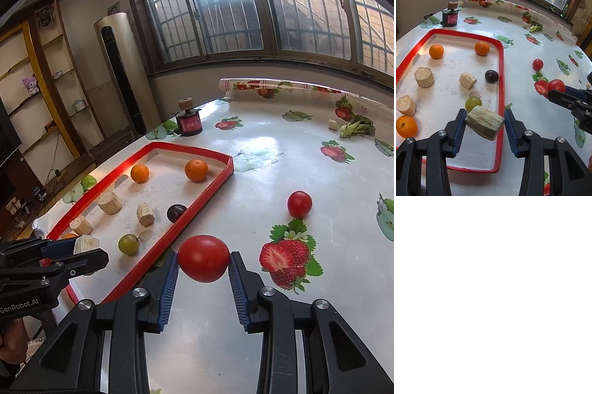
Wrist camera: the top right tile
Hey, how wide's the dark plum at x=491, y=76, in mm? Answer: 28
From where the camera stands, is the cork lid at x=452, y=5 or the dark plum at x=491, y=76 closer? Answer: dark plum
